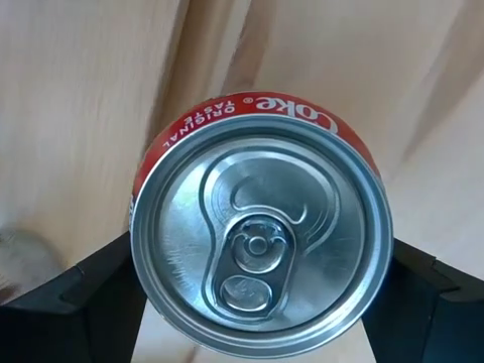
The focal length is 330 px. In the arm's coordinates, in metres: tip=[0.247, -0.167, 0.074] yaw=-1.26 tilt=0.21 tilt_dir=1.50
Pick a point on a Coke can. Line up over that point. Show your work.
Coke can: at (262, 235)
Where the gripper would land: (242, 241)
Offset right in the image ~ 0.008 m
Offset up in the image ~ 0.017 m
Image right, in the arm's axes = (cos(yaw), sin(yaw)) = (cos(-1.26), sin(-1.26)) = (0.306, -0.952)
Image up, in the arm's axes = (-sin(yaw), cos(yaw)) = (0.952, 0.306)
Move = offset right * image right + offset up * image up = 0.008 * (0.306, -0.952) + 0.017 * (0.952, 0.306) = (0.019, -0.002) m
Target = tip + move = (0.247, -0.167) + (0.019, -0.002) = (0.266, -0.169) m
Distance to move = sqrt(0.019**2 + (-0.002)**2) = 0.019 m
Lined up already (within 0.02 m)? 0.019 < 0.02, so yes
